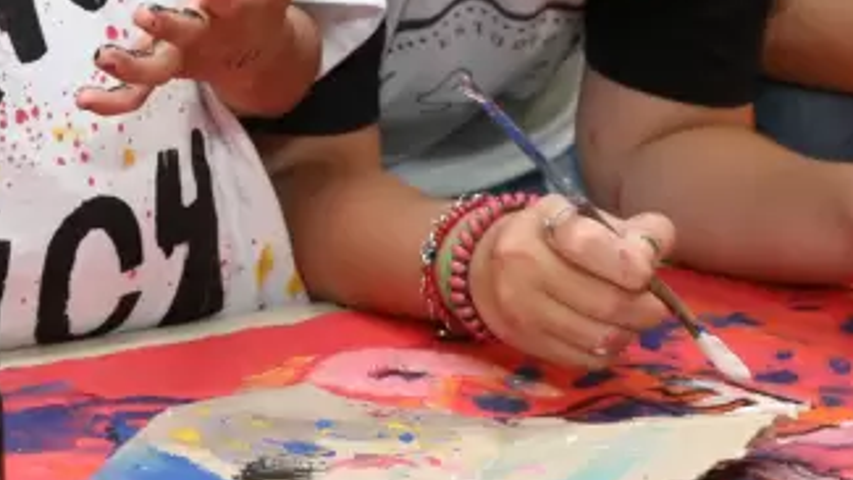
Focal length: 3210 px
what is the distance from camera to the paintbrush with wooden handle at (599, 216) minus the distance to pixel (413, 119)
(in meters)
-0.31 m
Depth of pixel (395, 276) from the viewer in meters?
1.25 m
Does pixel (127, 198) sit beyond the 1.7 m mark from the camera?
no
